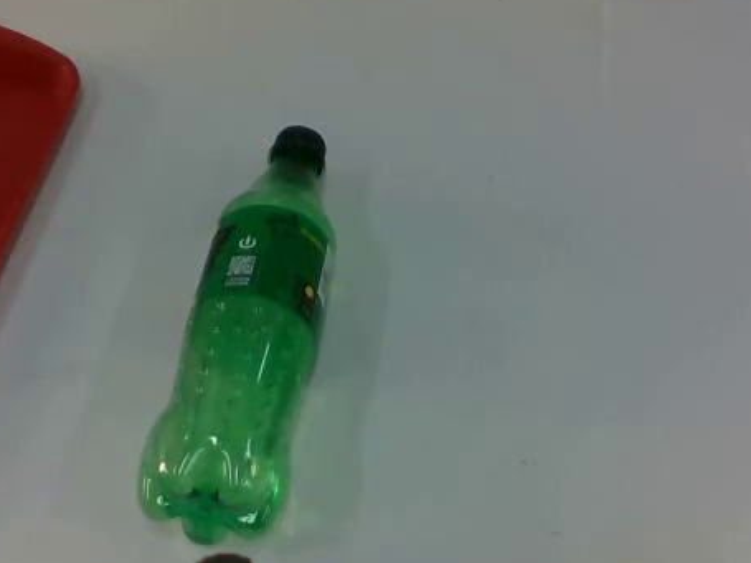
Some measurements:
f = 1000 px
Input: How wide do my fingers need to spread to hold the bottle, in millimeters?
Output: 61 mm.
